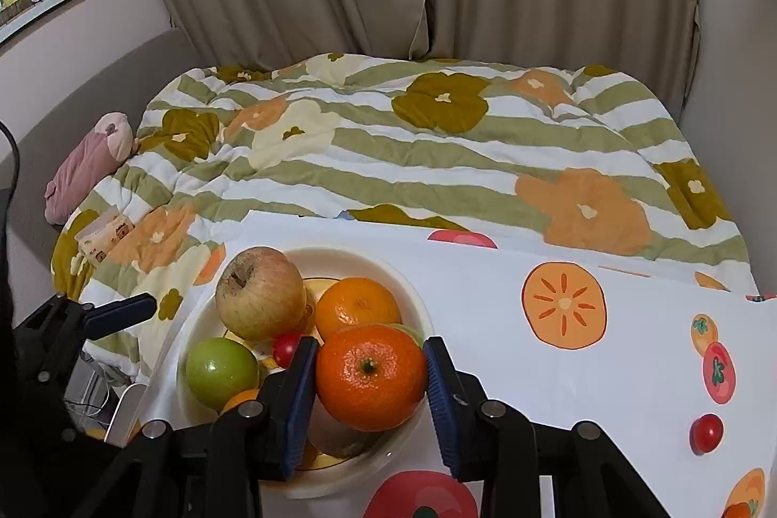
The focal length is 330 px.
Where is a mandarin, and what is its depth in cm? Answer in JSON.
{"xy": [371, 377], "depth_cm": 9.6}
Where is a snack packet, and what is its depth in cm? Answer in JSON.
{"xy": [103, 237], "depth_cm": 60.4}
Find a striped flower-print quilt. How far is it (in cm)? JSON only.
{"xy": [448, 154], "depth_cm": 65.4}
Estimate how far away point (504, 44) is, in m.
0.904
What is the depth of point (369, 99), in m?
0.826
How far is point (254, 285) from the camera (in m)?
0.216
